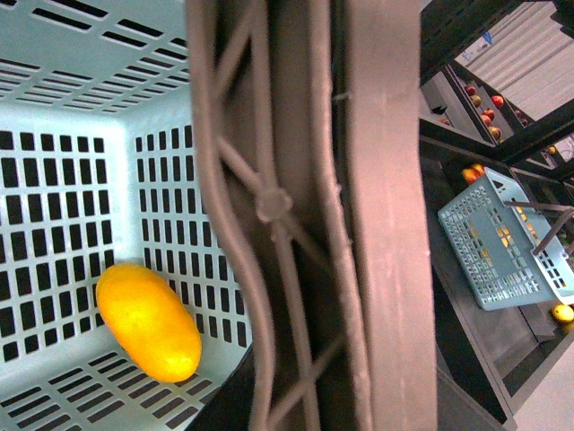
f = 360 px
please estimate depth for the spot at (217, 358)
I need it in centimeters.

28.5cm

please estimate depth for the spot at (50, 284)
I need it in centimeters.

28.1cm

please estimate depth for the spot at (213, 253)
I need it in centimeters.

28.2cm

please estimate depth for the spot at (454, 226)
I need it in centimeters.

117.7cm

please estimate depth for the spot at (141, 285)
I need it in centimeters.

28.0cm

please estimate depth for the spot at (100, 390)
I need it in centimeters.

25.5cm

